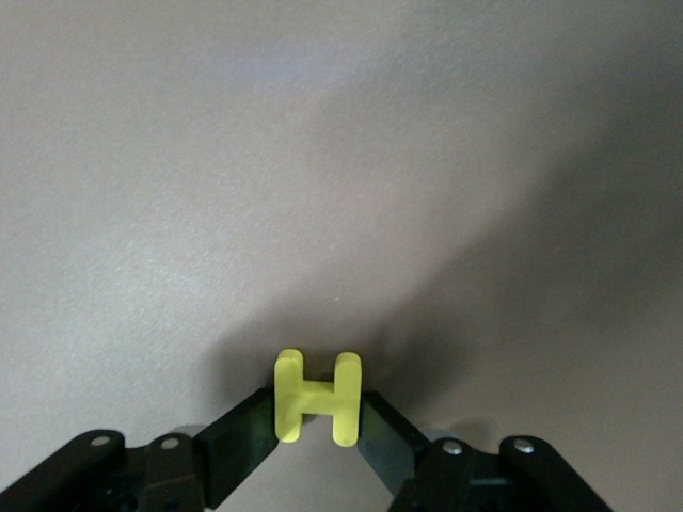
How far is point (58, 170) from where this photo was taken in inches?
5.37

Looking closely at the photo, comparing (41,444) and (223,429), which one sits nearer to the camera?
(223,429)

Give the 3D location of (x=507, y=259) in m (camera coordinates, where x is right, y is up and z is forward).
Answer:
(0.053, 0.000, 0.134)

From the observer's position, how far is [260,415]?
138mm

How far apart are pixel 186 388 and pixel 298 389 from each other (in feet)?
0.145

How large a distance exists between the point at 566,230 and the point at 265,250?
0.097 m

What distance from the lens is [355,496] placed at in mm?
152

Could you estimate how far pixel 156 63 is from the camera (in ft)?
0.422

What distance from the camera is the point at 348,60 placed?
0.125 m

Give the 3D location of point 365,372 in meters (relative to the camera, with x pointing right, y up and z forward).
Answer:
(0.007, -0.039, 0.144)

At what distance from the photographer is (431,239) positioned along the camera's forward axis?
0.134m

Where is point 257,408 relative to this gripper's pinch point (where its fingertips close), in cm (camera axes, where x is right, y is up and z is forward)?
(-1.8, 1.4, -3.0)

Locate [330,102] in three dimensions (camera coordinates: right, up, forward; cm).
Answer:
(-0.5, 4.9, 12.8)

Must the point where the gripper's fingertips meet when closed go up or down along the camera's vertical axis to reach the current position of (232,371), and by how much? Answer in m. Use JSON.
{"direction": "up", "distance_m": 0.023}

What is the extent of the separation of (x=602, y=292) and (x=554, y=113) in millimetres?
60

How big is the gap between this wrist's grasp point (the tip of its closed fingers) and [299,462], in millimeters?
19

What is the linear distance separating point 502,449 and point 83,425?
0.147m

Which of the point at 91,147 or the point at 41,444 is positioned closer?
the point at 91,147

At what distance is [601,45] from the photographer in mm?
121

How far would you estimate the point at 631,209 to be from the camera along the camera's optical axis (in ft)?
0.423

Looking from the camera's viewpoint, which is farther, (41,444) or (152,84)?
(41,444)

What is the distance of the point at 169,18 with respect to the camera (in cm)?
12.6

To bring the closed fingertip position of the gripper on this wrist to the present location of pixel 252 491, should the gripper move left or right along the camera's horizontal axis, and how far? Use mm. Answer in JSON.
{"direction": "left", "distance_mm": 24}

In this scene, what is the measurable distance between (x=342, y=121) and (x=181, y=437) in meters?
0.101

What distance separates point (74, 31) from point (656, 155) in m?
0.184
